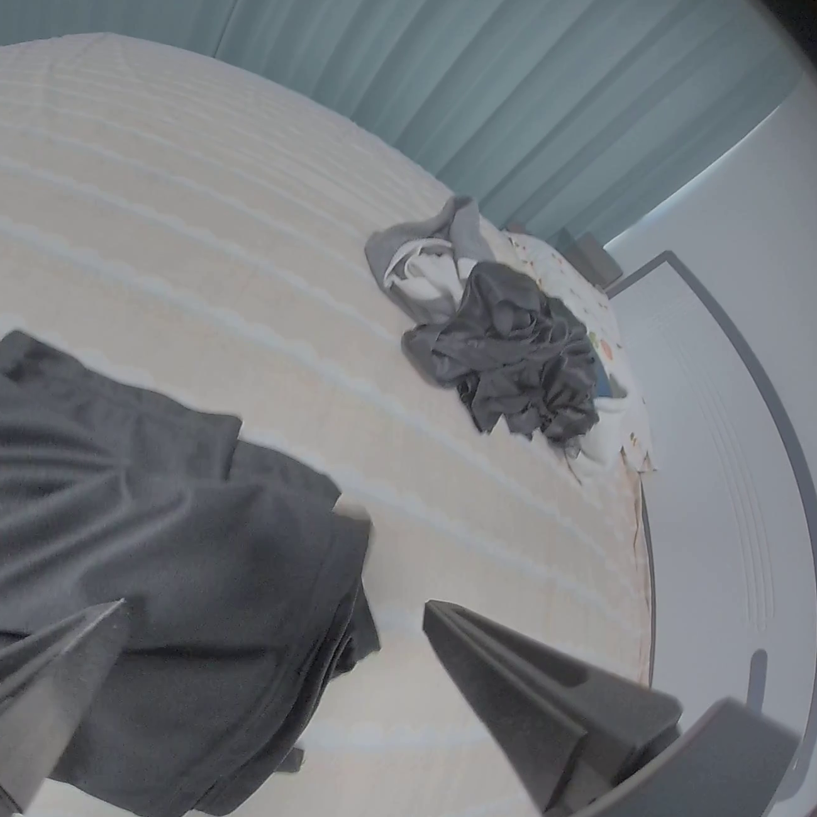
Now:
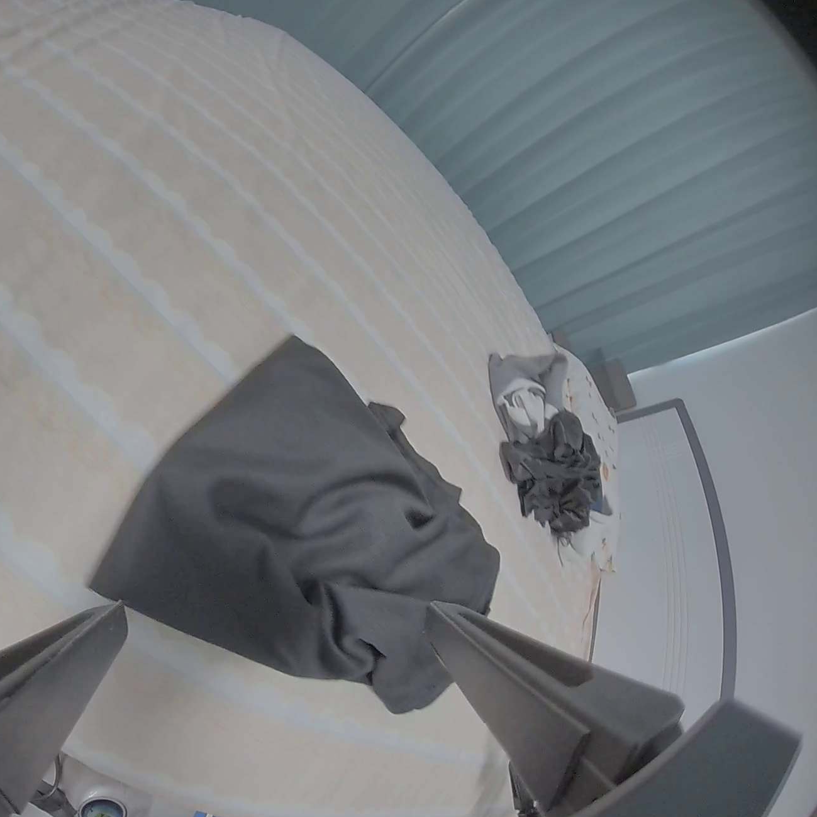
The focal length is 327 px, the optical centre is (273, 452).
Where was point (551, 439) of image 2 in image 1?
[481, 305]
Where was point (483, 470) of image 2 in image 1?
[359, 381]
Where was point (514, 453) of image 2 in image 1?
[420, 341]
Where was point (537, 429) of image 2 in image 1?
[454, 298]
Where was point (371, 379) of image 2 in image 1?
[55, 307]
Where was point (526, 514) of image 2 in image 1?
[486, 429]
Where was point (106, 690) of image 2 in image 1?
out of view
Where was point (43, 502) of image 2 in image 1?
out of view
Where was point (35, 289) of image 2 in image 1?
out of view
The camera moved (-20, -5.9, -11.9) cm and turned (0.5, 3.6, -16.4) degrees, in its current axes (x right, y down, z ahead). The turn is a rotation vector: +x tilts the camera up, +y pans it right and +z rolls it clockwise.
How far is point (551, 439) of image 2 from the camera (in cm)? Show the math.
Same point in image 1: (481, 305)
Lens distortion: too large to triangulate
Depth by eye ≈ 39.0 cm
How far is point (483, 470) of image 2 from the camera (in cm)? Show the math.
Same point in image 1: (359, 381)
Lens distortion: too large to triangulate
Depth by eye ≈ 36.9 cm
